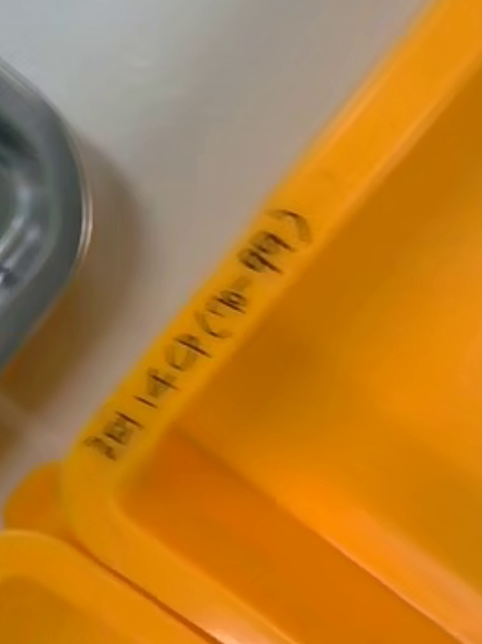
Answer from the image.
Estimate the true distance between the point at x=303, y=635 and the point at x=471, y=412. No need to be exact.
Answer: The point at x=303, y=635 and the point at x=471, y=412 sit about 97mm from each other.
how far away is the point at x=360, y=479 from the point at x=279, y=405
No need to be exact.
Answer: A string stretched from the point at x=279, y=405 to the point at x=360, y=479 would measure 40mm.
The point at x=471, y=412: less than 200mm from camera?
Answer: No.
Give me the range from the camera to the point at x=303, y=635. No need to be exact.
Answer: Relative to the camera, the point at x=303, y=635 sits at a depth of 201mm.
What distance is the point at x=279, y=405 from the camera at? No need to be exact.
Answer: Looking through the camera, the point at x=279, y=405 is about 250mm away.
